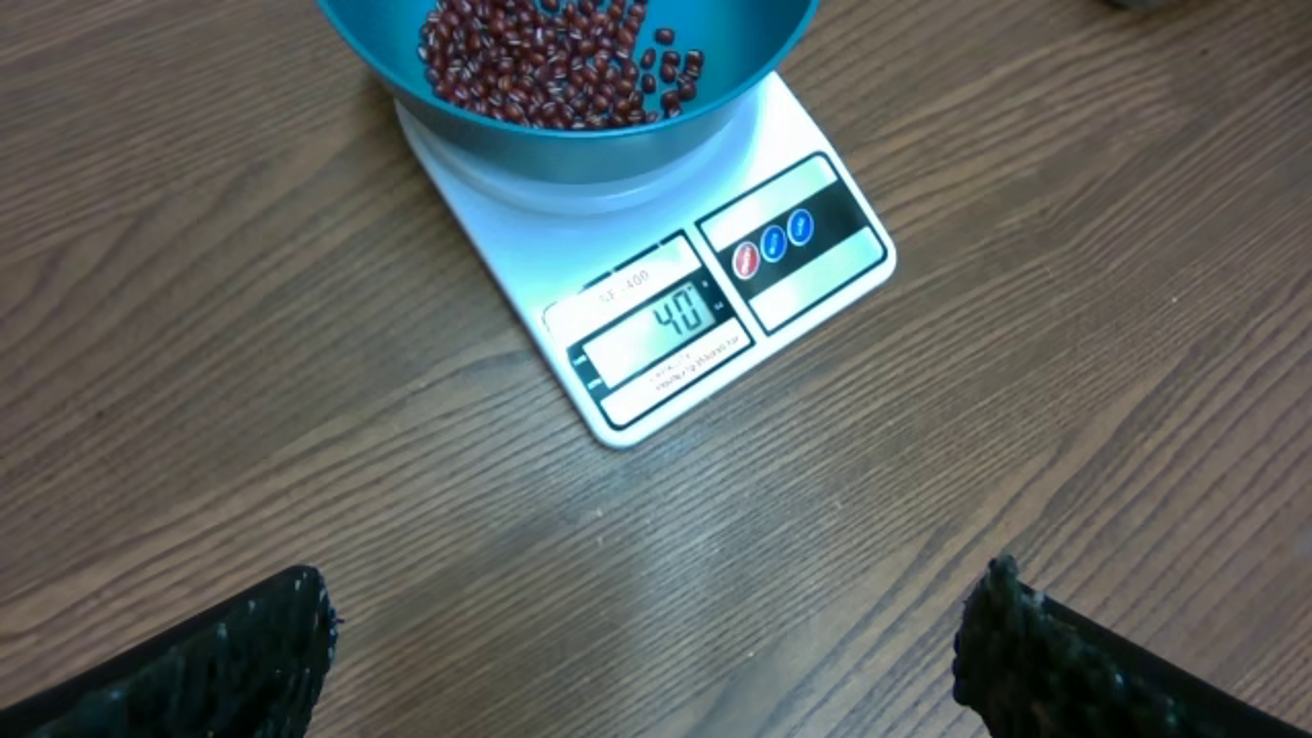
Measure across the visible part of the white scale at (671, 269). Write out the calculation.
Physical span ≈ 15.1 cm
Edge pixels: (501, 285), (795, 99)
Apparent span = √((795 − 501)² + (285 − 99)²) = 348 px
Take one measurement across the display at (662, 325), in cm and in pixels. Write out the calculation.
Physical span ≈ 5.0 cm
Edge pixels: (598, 366), (704, 300)
Apparent span = √((704 − 598)² + (366 − 300)²) = 125 px
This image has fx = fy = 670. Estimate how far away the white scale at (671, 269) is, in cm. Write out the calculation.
Distance from the camera = focal length × physical span ÷ apparent span = 670 × 15.1 ÷ 348 = 29.1 cm
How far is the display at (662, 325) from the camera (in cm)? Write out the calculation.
Distance from the camera = focal length × physical span ÷ apparent span = 670 × 5.0 ÷ 125 = 26.8 cm
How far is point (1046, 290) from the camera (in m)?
0.31
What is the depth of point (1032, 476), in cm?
28.7
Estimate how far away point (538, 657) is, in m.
0.25
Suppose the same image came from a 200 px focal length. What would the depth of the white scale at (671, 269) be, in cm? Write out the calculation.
Distance from the camera = focal length × physical span ÷ apparent span = 200 × 15.1 ÷ 348 = 8.7 cm
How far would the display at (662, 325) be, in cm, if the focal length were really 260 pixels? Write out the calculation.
Distance from the camera = focal length × physical span ÷ apparent span = 260 × 5.0 ÷ 125 = 10.4 cm
